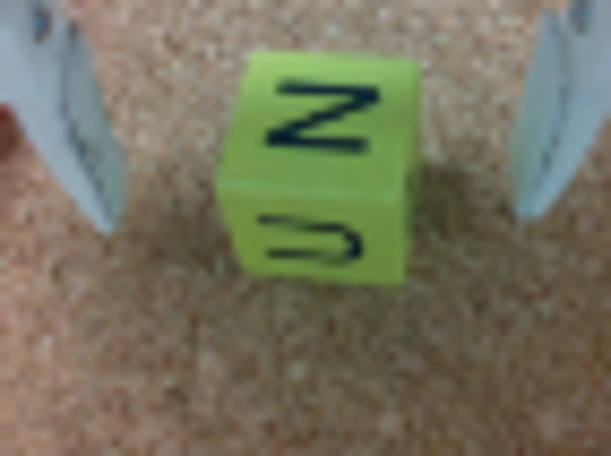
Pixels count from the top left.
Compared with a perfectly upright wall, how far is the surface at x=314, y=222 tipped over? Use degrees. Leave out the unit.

1

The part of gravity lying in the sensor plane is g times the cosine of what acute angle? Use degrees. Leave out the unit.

58

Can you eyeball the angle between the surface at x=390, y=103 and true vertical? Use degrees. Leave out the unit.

89

